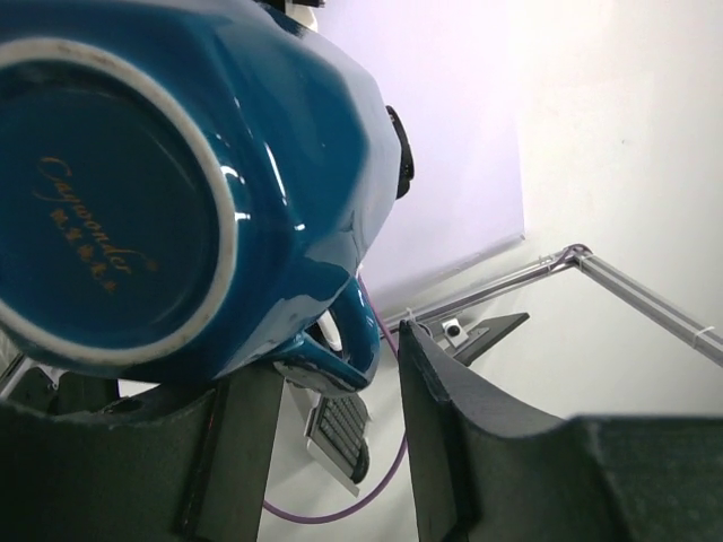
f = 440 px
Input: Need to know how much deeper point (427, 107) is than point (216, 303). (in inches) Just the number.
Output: 28.5
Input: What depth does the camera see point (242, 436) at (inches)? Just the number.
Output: 3.8
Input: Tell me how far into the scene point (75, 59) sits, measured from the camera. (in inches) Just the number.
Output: 2.7
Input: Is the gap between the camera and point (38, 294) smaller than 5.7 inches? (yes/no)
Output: yes
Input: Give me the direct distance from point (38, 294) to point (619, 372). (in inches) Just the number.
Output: 60.0
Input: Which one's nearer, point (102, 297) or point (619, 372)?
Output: point (102, 297)
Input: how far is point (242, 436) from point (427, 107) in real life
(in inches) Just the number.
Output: 31.3
